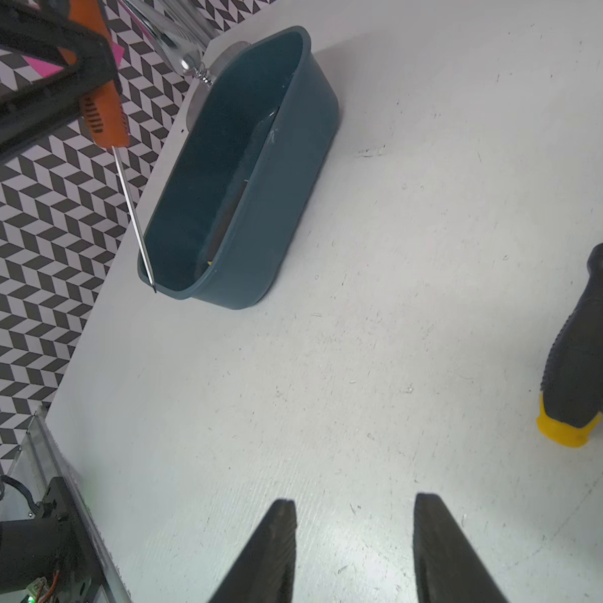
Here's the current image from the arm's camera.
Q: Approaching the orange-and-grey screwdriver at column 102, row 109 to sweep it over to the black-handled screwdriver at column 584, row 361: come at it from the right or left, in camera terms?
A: left
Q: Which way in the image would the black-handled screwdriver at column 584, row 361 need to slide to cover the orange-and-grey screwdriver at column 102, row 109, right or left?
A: left
